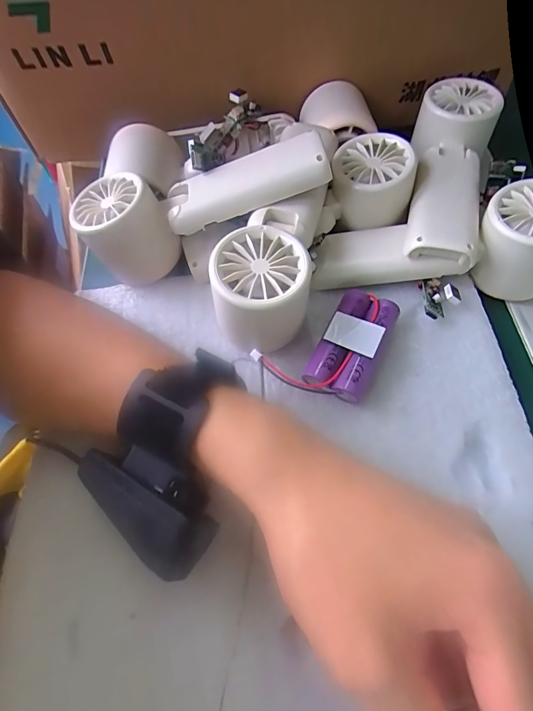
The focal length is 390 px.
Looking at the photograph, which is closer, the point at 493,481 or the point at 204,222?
the point at 493,481

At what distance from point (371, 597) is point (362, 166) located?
0.24 metres

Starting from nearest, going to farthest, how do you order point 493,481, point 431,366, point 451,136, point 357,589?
point 357,589 < point 493,481 < point 431,366 < point 451,136

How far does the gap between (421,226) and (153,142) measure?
0.699 ft

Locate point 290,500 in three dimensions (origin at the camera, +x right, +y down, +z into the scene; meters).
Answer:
(0.008, 0.050, 0.136)

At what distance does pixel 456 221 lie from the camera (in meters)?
0.24

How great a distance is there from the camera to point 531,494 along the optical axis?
202 millimetres

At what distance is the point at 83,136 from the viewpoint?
0.35 m

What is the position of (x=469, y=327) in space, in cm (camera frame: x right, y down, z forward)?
(12.8, -1.7, 24.5)

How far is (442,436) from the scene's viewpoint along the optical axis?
219 millimetres

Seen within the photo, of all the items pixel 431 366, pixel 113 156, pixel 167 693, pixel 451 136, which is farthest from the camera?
pixel 113 156

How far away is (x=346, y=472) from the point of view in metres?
0.15

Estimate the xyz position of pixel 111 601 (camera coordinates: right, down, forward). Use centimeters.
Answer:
(-7.5, 11.8, 18.7)

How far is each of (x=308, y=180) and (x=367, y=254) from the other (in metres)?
0.06

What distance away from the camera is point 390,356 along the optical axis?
0.24 m

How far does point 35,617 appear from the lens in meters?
0.18

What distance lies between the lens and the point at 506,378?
0.23 meters

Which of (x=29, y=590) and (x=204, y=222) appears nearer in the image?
(x=29, y=590)

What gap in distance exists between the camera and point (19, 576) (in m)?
0.19

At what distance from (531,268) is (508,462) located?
0.12 meters

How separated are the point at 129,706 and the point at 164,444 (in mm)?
116

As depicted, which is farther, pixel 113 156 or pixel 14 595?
pixel 113 156

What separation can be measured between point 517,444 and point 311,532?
0.15 meters
